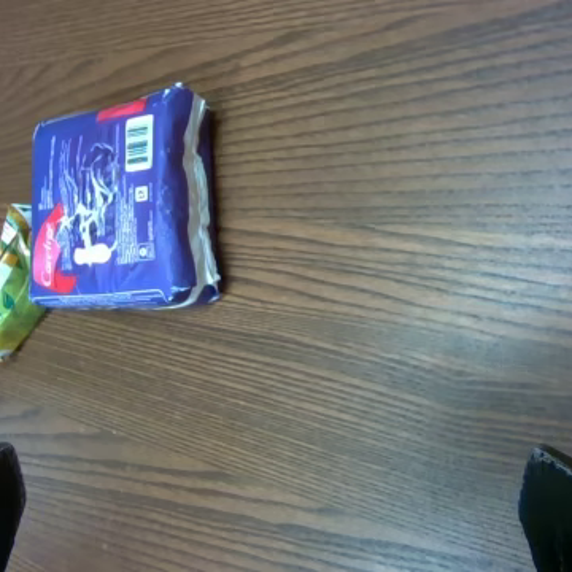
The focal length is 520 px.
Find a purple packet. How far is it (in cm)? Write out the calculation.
Pixel: (123, 158)
Edge pixels: (125, 105), (125, 307)
Size in pixels = 307 - 105 = 202 px
Real size ≈ 12.2 cm
Distance = focal length * real size / size in pixels = 520 * 12.2 / 202 = 31.4 cm
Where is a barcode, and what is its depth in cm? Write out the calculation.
Pixel: (140, 124)
Edge pixels: (139, 116), (139, 170)
Size in pixels = 170 - 116 = 54 px
Real size ≈ 3.3 cm
Distance = focal length * real size / size in pixels = 520 * 3.3 / 54 = 31.8 cm
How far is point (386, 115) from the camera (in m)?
0.293
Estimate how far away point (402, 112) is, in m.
0.289
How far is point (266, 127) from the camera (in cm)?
33.0
